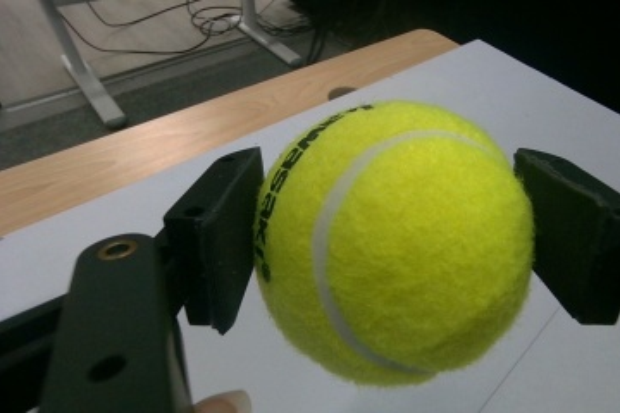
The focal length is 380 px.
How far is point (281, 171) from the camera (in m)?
0.07
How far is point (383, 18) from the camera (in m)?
1.46
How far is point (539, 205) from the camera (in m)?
0.09
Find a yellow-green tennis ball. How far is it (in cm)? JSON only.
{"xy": [395, 226], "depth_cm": 5.9}
